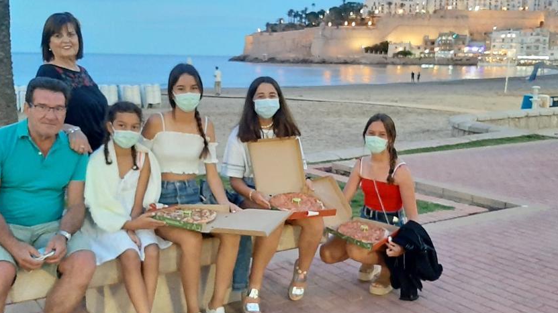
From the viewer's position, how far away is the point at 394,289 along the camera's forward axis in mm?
4738

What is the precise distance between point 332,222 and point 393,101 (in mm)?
22577

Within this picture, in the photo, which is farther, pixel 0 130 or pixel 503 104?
pixel 503 104

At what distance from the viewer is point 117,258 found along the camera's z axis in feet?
11.7

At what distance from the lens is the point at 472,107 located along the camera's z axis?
23679 mm

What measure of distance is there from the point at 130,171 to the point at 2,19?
478cm

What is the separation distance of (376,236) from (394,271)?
1.08ft

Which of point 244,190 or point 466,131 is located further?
point 466,131

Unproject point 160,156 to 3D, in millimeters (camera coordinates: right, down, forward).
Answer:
(-764, 1, 4109)

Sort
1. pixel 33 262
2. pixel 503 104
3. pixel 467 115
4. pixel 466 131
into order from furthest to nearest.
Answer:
pixel 503 104 → pixel 467 115 → pixel 466 131 → pixel 33 262

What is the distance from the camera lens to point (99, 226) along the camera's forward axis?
3.66 m

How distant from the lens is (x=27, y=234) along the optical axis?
3544 mm

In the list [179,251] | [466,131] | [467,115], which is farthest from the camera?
[467,115]

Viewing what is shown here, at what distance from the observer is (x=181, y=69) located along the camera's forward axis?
13.3 ft

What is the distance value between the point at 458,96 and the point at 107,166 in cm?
2810

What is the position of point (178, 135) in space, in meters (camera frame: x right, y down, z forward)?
(-0.65, -0.13, 4.13)

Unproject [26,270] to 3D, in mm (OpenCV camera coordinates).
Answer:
(-1317, 596, 3328)

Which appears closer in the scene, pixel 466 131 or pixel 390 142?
pixel 390 142

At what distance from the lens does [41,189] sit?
3.57m

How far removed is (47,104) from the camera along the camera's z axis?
342 cm

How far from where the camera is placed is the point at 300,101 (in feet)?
88.1

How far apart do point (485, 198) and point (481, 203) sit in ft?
0.24

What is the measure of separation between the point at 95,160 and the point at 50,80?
0.56 m
